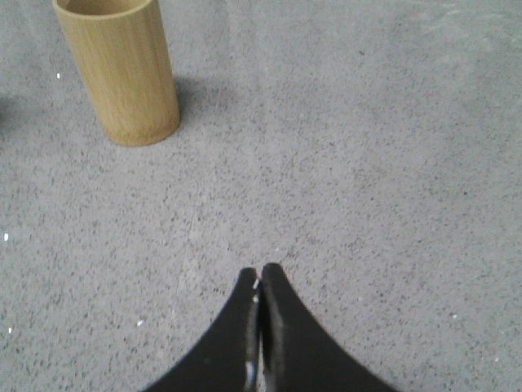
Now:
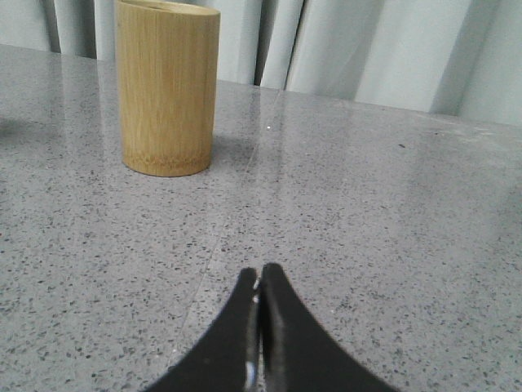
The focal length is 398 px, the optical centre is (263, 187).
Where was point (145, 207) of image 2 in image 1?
[133, 185]
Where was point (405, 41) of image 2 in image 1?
out of view
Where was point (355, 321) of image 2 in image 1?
[296, 267]
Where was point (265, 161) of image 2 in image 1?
[229, 105]
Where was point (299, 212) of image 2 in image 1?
[259, 165]
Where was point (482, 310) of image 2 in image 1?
[392, 241]
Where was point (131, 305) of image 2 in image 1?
[139, 281]
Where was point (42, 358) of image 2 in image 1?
[91, 331]
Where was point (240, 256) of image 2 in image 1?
[212, 222]
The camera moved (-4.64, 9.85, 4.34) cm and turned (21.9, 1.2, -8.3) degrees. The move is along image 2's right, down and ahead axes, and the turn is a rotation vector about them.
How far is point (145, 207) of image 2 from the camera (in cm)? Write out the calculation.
Match in image 1: (133, 185)
Lens distortion: small
Without the rotation = (133, 185) rotated by (-21.9, -1.2, 8.3) degrees = (105, 323)
Parallax in y = 323 - 207 = 116 px
Pixels from centre = 323 - 187 = 136 px
Depth = (focal length * move down - pixels from centre * move ahead) / parallax = (398 * 9.85 - 136 * 4.34) / 116 = (3920.3 - 590.24) / 116 = 3330.06 / 116 = 28.7 cm
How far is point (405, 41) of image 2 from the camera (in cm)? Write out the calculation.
Match in image 1: out of view, so can't triangulate
Depth: about 62.0 cm
